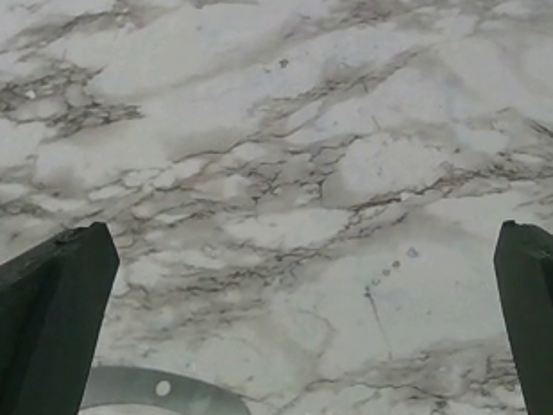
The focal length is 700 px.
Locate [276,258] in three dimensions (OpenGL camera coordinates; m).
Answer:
(0.001, -0.030, -0.424)

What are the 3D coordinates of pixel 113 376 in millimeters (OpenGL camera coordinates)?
(-91, -95, -410)

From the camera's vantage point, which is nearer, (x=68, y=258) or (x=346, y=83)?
(x=68, y=258)

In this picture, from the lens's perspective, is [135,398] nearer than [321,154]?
Yes

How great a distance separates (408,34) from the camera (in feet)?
1.575

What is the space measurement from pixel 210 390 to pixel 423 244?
0.146 m

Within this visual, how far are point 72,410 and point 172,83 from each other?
381mm

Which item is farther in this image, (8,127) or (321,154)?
(8,127)

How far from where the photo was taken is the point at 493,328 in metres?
0.383

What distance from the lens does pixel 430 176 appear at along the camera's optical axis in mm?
430

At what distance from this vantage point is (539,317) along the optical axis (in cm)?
12.2

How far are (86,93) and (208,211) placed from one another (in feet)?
0.452

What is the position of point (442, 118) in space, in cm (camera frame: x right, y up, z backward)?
(10.8, 5.7, -44.6)

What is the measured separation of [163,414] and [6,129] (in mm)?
237

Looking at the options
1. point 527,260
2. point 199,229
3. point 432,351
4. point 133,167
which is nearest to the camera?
point 527,260

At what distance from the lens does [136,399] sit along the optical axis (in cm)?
40.2

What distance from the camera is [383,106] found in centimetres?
45.8

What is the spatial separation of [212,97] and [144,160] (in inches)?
2.49

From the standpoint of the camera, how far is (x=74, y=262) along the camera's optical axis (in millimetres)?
136

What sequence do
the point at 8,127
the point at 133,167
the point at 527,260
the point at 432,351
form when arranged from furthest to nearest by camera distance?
1. the point at 8,127
2. the point at 133,167
3. the point at 432,351
4. the point at 527,260

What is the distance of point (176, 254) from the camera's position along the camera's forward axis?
43.7 cm

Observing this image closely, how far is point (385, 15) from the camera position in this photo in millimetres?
492

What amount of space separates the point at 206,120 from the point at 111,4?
0.465 ft
